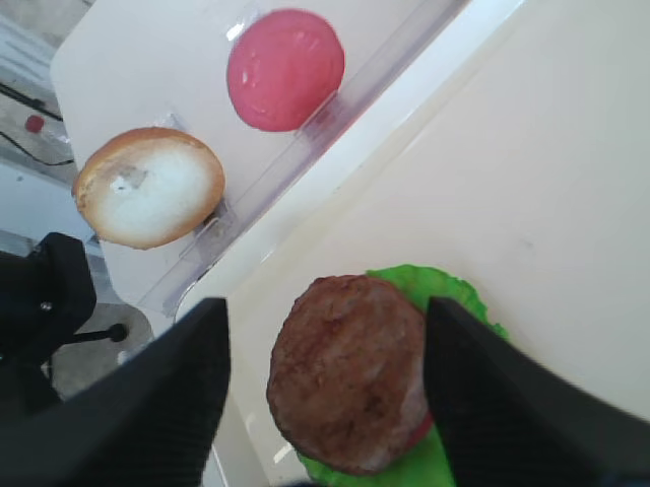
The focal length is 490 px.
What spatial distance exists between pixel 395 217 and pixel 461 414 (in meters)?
0.21

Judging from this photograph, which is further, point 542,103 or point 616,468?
point 542,103

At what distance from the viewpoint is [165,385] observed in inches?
3.12

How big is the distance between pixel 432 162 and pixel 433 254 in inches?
2.21

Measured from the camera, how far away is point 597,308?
0.748ft

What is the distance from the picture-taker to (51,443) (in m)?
0.06

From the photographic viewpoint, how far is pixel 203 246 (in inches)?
14.81

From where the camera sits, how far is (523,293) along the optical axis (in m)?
0.25

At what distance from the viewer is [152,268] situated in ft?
1.33

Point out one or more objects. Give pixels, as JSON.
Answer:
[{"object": "patty", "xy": [350, 386]}]

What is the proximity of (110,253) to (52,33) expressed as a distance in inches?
39.59

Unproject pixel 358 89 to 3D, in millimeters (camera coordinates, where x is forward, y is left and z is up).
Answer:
(331, -20, 92)

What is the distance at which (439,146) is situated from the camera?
296 mm

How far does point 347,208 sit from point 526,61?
0.13 metres

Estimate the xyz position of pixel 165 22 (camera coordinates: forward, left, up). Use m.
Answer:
(0.505, 0.165, 0.208)

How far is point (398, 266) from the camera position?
10.48 inches

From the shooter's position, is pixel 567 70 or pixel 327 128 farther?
pixel 327 128

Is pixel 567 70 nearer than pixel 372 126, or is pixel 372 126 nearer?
pixel 567 70
